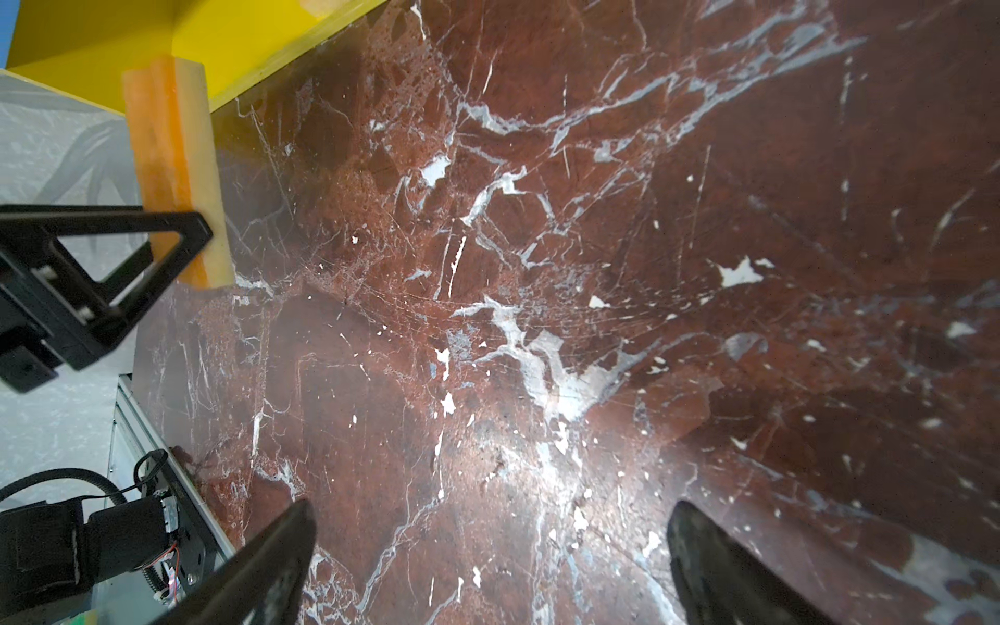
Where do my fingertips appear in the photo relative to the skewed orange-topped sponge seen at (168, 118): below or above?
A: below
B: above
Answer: A: below
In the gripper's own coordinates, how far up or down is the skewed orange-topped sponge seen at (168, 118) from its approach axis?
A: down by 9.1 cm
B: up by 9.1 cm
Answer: B: up by 9.1 cm
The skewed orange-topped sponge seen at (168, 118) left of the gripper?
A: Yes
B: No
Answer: A: Yes
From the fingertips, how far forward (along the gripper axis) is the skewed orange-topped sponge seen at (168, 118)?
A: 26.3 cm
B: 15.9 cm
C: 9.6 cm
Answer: B: 15.9 cm
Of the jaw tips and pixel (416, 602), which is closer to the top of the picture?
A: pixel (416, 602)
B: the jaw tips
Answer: B: the jaw tips
